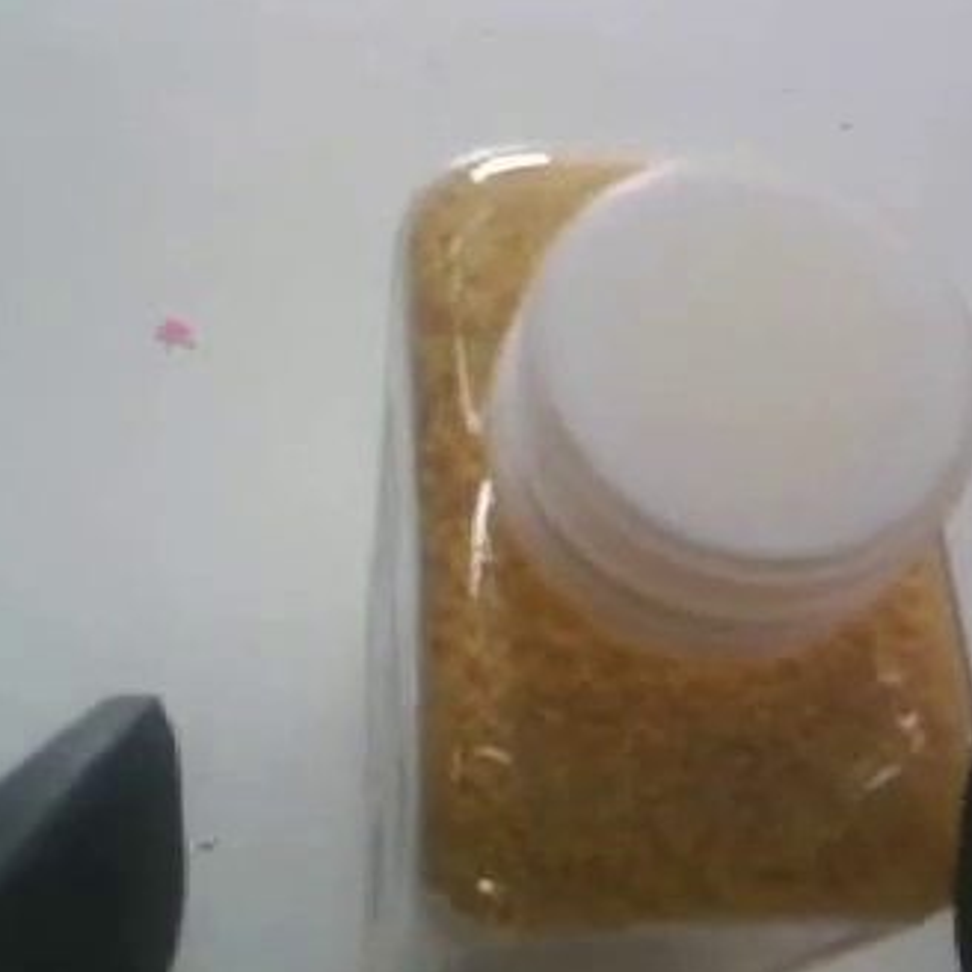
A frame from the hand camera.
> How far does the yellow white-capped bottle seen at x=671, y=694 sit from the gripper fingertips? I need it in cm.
Around 1.4 centimeters to the yellow white-capped bottle seen at x=671, y=694.
